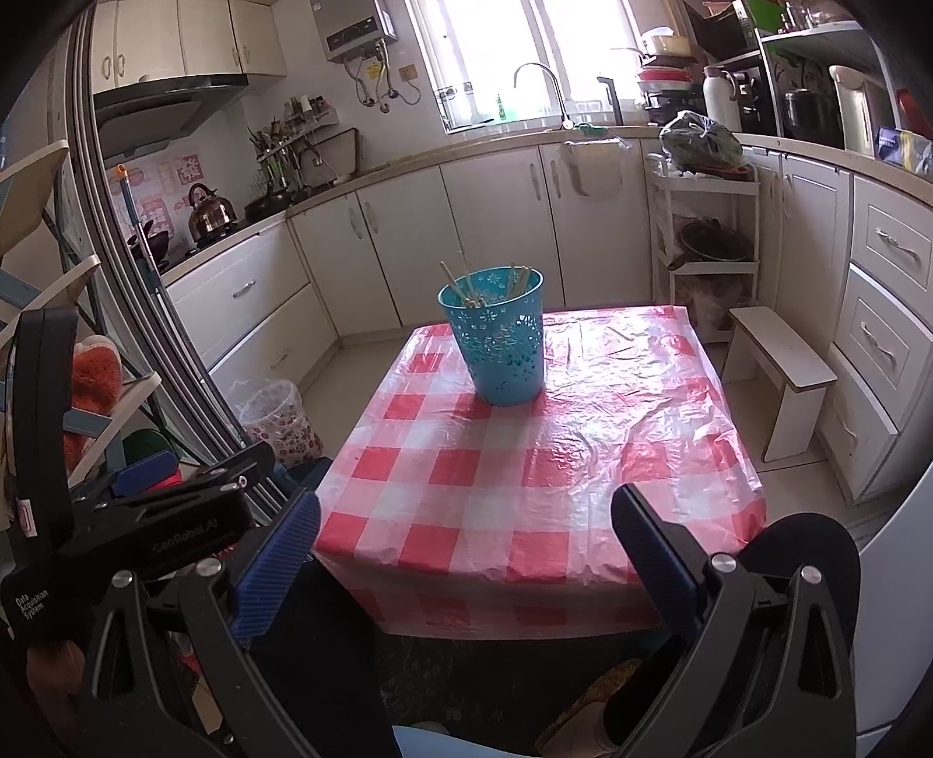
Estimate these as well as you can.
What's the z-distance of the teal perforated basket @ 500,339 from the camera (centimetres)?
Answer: 42.2cm
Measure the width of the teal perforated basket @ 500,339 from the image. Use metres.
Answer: 0.114m
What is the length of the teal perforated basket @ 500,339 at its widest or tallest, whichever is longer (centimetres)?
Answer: 19.4cm
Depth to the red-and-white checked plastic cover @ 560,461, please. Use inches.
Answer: 15.5in
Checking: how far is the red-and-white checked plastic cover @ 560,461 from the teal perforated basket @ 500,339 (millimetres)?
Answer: 159mm
